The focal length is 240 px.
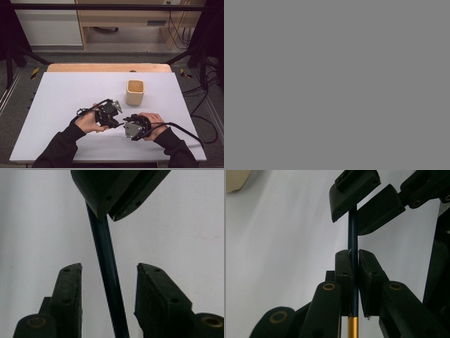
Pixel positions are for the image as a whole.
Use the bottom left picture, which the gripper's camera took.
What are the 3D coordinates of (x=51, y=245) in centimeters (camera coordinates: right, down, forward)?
(-4.6, -0.6, 17.9)

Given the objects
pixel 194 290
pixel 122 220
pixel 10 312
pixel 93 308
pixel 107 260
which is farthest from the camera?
pixel 194 290

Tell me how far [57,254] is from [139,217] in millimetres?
108

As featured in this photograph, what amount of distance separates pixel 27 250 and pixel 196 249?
235 millimetres

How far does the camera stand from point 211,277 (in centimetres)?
34.0

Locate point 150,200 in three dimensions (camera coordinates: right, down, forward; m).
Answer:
(0.042, -0.058, 0.273)

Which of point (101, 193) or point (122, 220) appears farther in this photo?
point (122, 220)

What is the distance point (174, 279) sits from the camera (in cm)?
28.1

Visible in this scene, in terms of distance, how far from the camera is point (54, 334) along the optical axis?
2.43 inches

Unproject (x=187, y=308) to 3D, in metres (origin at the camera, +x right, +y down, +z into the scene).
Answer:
(0.023, 0.017, 0.076)

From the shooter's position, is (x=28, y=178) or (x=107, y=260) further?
(x=28, y=178)

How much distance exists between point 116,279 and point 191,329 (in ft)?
0.117

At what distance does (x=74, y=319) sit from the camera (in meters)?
0.074

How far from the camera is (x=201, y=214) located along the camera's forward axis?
34.8 centimetres

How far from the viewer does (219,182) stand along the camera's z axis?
15.97 inches

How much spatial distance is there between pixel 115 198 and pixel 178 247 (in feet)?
0.724

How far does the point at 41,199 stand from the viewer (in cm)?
18.0

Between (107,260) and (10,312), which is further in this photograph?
(10,312)

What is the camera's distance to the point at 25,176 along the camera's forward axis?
0.574ft

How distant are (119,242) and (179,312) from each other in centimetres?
15.8

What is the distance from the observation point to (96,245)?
99 millimetres

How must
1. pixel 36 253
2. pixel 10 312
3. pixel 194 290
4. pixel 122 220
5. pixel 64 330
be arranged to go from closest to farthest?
pixel 64 330 < pixel 10 312 < pixel 36 253 < pixel 122 220 < pixel 194 290

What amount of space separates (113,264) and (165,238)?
19.3cm
